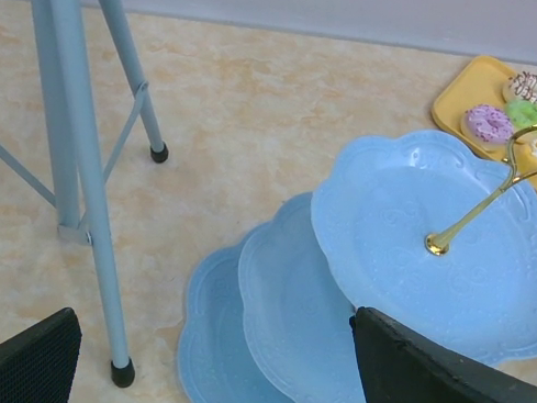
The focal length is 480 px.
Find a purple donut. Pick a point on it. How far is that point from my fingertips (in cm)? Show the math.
Where the fingertips would meet: at (216, 319), depth ≈ 14.9 cm
Purple donut: at (488, 121), depth ≈ 63.2 cm
Ahead = object depth - fingertip depth = 63.2 - 14.9 = 48.3 cm
Right of the fingertips ≈ 36.5 cm
Down from the fingertips ≈ -20.3 cm
Total distance = √(ahead² + right² + down²) = √(48.3² + 36.5² + (-20.3)²) = 63.9 cm
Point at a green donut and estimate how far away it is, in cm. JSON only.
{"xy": [524, 112], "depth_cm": 66.7}
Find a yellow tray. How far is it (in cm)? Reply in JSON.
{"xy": [474, 88], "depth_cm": 71.5}
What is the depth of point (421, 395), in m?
0.10
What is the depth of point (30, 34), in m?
0.58
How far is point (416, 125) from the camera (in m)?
0.65
